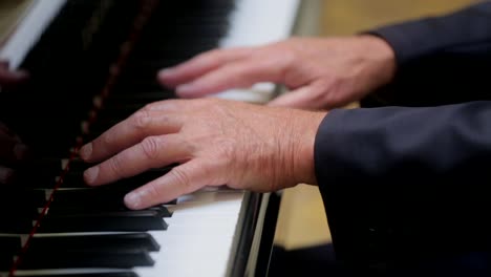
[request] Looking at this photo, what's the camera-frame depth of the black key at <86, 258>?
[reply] Approx. 0.663 metres.
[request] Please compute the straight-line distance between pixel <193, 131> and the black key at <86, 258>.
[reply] Approx. 0.129 metres.
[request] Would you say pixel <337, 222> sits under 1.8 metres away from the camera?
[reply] Yep.
